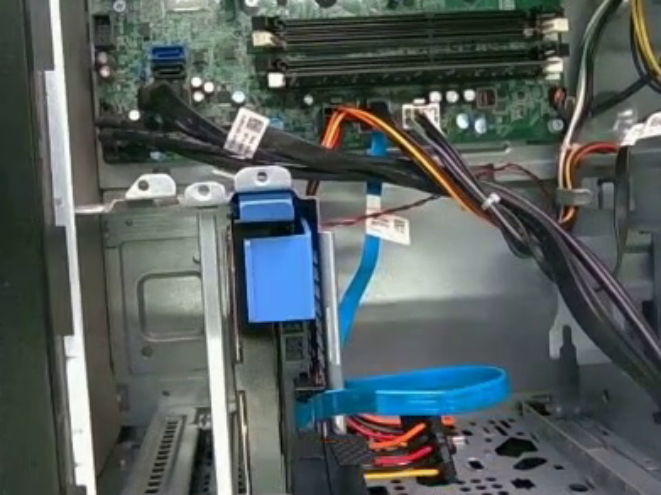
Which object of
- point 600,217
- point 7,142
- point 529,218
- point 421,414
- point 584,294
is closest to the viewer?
point 7,142

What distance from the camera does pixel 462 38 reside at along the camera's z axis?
34.6 centimetres

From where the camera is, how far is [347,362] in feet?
1.246

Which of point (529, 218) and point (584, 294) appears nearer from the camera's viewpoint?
point (584, 294)

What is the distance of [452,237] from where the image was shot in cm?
38.1

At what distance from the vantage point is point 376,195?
1.018 feet

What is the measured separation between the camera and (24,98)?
0.179m

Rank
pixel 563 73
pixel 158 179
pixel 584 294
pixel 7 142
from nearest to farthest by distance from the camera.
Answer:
pixel 7 142 → pixel 158 179 → pixel 584 294 → pixel 563 73

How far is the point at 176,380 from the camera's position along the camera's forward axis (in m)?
0.362

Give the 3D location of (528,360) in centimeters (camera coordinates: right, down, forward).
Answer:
(11.1, 6.3, 39.2)

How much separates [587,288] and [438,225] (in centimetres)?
11.7

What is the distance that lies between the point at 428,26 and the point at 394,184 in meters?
0.095

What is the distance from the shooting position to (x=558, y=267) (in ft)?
0.927

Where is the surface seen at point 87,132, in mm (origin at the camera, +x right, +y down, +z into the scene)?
(-115, -54, 306)

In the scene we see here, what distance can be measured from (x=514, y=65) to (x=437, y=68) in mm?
42

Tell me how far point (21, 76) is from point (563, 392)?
33.1cm

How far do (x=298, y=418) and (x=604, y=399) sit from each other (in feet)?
0.708

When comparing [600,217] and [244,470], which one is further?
[600,217]

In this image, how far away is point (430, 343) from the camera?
385 mm

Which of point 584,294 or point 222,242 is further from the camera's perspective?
point 584,294

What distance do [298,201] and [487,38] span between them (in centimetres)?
18.6

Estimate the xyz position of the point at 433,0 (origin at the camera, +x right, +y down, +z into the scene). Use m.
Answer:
(0.054, -0.130, 0.350)

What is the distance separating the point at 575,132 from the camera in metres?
0.355
